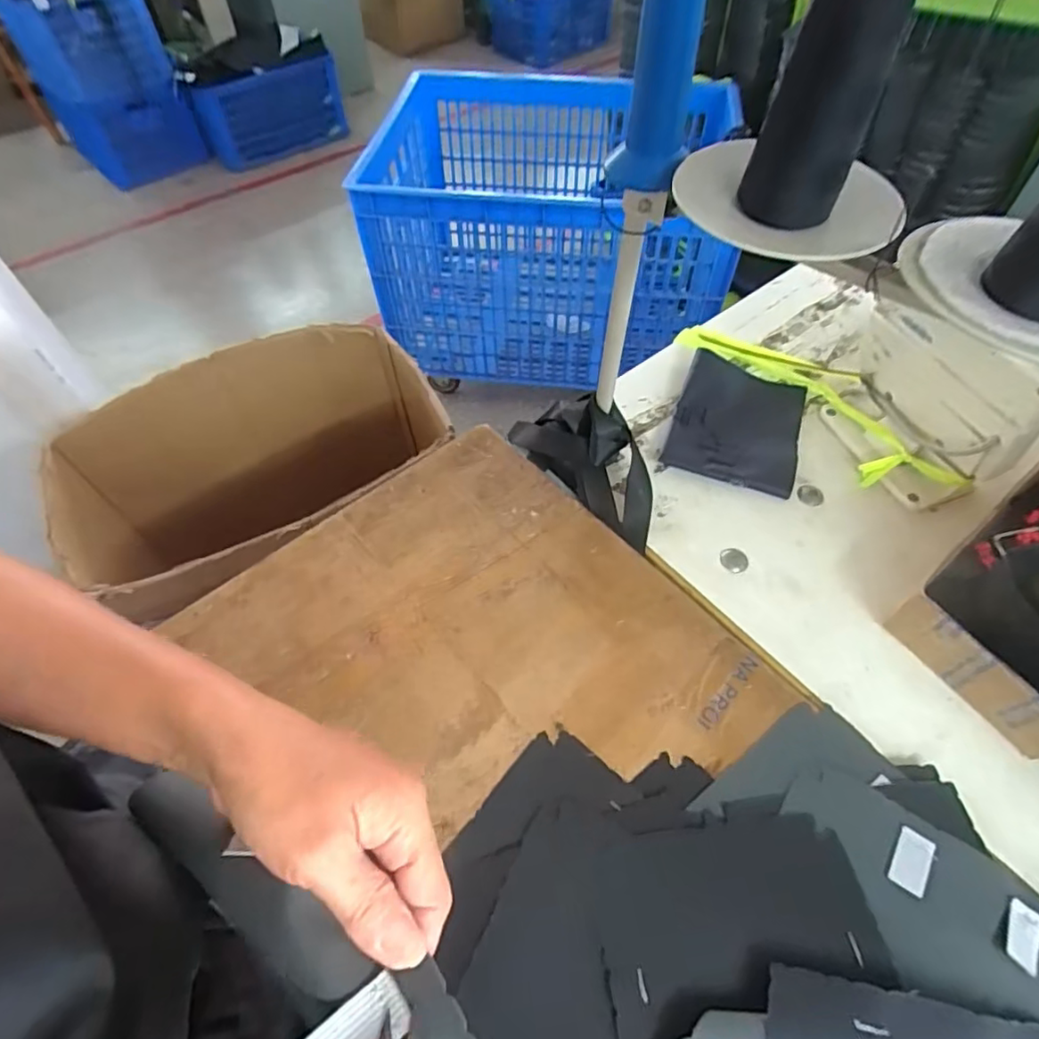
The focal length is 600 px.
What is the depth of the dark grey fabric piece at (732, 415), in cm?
62.8
